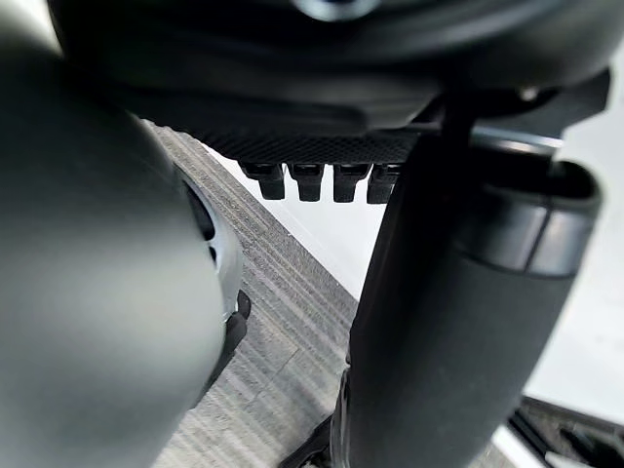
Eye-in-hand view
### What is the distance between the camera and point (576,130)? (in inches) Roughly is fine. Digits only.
5

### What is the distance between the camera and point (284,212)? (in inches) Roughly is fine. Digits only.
21

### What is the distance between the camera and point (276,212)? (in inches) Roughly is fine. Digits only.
23

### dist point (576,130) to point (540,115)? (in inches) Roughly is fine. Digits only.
5

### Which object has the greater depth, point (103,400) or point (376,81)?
point (103,400)

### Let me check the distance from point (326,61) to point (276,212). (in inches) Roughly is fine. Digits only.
21

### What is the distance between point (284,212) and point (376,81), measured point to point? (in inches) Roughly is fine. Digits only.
20

